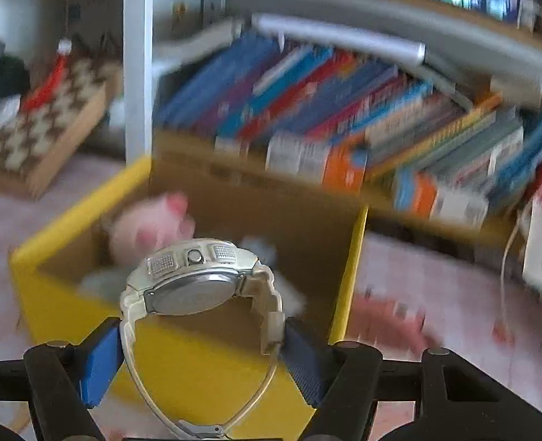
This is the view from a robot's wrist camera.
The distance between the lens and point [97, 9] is 32.8 inches.
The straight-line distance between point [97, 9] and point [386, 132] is 28.5 inches.
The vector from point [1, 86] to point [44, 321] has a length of 21.8 inches.
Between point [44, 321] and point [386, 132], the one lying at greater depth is point [386, 132].
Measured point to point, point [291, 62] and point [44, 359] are 22.9 inches apart.
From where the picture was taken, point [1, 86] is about 23.7 inches away.
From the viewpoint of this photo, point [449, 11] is 17.1 inches away.
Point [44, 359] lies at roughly 3.1 inches from the camera.
